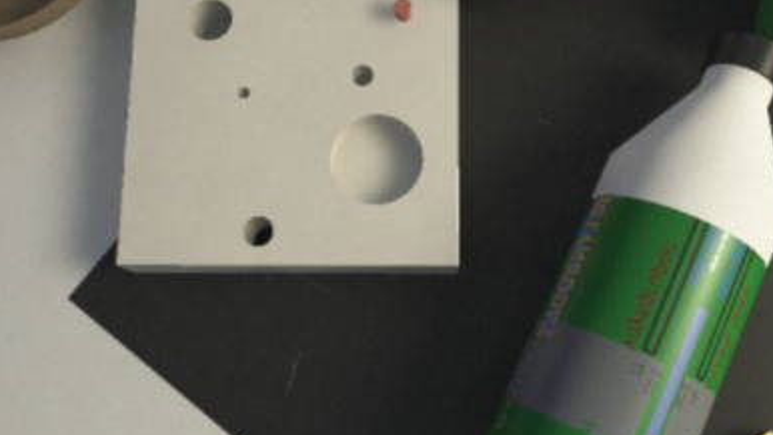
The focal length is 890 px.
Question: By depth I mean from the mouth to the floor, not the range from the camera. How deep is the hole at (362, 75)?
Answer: 1 cm

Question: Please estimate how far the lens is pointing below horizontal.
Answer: 78°

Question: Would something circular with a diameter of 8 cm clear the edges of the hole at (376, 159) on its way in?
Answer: No

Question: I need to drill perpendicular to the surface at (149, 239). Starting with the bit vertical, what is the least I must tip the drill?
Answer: 0°

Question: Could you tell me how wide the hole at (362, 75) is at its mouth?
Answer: 1 cm

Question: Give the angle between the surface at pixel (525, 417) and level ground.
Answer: 51°

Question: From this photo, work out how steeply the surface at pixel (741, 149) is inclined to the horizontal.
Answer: 30°

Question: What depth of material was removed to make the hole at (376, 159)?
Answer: 1 cm

